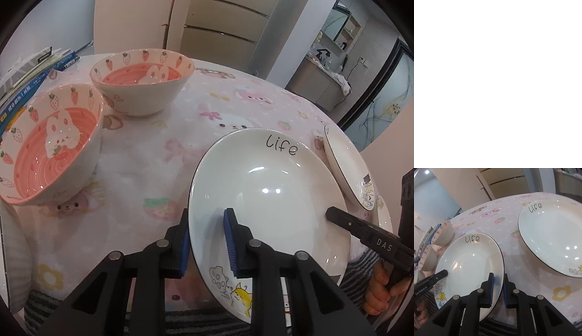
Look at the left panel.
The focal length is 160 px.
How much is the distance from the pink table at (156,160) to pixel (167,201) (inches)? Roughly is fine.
2 inches
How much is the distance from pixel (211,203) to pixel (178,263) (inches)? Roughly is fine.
3 inches
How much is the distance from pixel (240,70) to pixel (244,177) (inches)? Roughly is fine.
47 inches
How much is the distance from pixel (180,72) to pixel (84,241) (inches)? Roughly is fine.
9 inches
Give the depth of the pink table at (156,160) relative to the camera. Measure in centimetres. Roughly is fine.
16 centimetres
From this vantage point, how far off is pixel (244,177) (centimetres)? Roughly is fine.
17 centimetres
